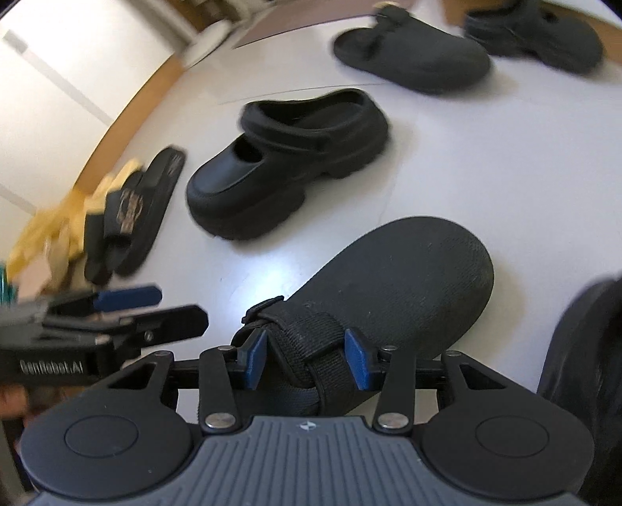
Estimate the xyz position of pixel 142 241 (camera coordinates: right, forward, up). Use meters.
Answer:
(-0.285, 0.440, 0.021)

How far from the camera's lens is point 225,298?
337 millimetres

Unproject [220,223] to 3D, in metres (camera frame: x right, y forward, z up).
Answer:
(-0.103, 0.323, 0.033)

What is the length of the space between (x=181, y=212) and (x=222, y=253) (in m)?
0.15

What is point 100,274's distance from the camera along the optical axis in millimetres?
466

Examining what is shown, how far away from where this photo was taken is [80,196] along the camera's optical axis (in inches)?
22.48

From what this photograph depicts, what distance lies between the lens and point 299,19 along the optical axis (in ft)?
2.19

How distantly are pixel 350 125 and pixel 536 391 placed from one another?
1.004 ft

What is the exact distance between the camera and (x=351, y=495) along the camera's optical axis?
3.5 cm

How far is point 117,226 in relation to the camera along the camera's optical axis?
42.2cm

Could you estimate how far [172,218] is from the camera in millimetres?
461

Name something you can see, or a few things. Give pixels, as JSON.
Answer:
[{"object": "grey clog", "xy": [395, 270]}]

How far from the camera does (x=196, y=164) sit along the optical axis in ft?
1.64

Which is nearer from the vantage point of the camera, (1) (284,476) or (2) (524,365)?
(1) (284,476)

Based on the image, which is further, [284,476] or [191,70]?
[191,70]

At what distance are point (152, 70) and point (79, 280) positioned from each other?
2.473ft

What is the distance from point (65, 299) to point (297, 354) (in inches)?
6.76

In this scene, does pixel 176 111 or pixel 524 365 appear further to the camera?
pixel 176 111
